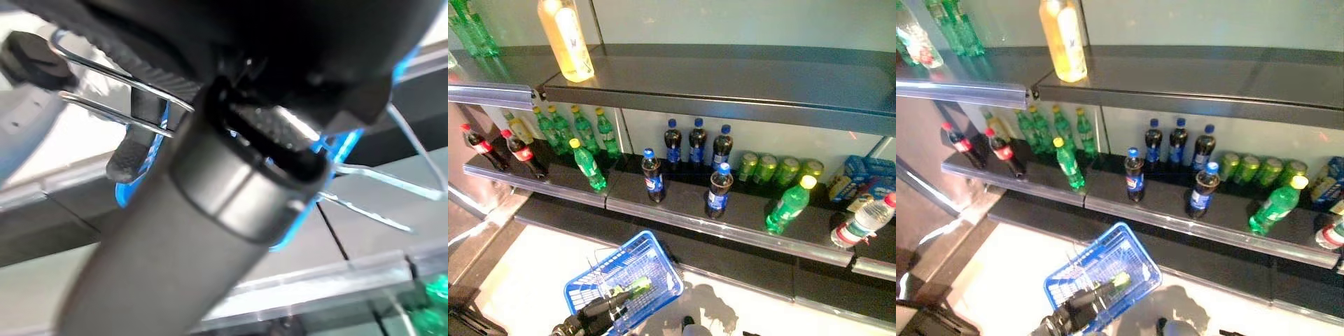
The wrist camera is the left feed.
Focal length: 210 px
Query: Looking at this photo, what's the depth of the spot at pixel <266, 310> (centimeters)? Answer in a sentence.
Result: The depth is 31.5 centimetres.
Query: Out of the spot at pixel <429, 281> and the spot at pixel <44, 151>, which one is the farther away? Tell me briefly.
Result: The spot at pixel <44, 151>, I'd say.
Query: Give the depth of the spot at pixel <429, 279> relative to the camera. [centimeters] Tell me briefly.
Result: Looks like 29.3 centimetres.
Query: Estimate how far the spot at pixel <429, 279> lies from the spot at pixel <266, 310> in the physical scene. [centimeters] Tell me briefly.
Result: About 23.4 centimetres, straight-line.
